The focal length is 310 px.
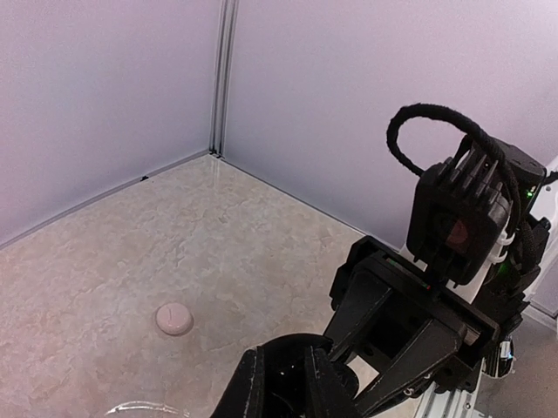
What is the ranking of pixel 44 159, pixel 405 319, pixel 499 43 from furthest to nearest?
1. pixel 44 159
2. pixel 499 43
3. pixel 405 319

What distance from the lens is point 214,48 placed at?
0.713 m

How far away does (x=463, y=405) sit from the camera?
33.0 cm

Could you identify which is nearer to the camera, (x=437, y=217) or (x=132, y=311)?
(x=437, y=217)

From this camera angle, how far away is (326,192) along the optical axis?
750mm

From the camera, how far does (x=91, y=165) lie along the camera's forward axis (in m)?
0.587

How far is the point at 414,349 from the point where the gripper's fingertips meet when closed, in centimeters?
7.1

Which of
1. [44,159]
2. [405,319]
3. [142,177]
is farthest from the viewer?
[142,177]

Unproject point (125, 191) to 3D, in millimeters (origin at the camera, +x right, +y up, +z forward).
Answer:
(-348, 42, 638)

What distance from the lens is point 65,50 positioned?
16.45 inches

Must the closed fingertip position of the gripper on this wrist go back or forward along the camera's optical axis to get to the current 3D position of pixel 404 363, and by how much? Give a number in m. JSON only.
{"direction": "forward", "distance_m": 0.027}

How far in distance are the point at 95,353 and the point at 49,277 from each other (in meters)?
0.178

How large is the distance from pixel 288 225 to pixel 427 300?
0.480 m

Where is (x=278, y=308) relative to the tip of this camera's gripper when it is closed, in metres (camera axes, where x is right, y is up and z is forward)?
(-0.003, -0.100, 0.360)

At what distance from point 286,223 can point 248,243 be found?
0.102 metres

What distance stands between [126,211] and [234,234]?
23.3cm

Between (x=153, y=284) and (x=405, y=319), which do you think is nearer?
(x=405, y=319)

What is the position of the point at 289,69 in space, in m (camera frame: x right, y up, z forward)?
(0.021, 0.327, 0.666)

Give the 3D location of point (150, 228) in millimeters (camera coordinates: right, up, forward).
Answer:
(-247, -36, 553)

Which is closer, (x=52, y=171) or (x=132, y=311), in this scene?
(x=132, y=311)

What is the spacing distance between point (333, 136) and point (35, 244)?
2.196ft

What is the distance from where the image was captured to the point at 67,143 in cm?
51.3

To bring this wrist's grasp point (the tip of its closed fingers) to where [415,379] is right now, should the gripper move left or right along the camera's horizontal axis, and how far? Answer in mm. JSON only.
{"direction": "right", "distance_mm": 60}

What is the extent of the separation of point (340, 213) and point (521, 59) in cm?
53.7

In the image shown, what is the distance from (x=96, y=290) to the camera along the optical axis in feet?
1.367

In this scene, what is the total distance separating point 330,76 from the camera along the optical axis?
617 mm

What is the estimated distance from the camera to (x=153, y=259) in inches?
19.44
